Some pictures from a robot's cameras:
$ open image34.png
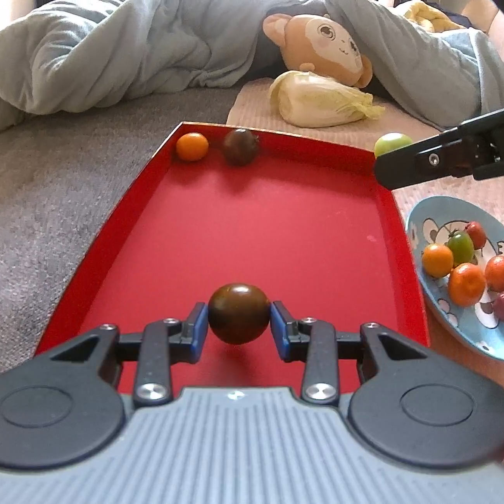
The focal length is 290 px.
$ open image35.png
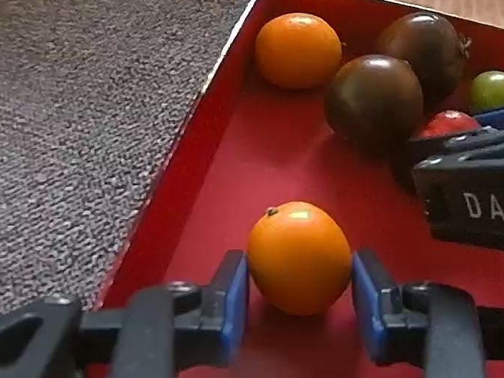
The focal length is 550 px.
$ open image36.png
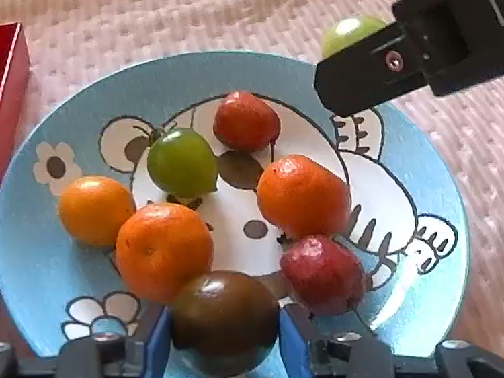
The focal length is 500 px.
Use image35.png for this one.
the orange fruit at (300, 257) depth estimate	0.146 m
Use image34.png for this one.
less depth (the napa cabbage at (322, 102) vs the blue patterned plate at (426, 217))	the blue patterned plate
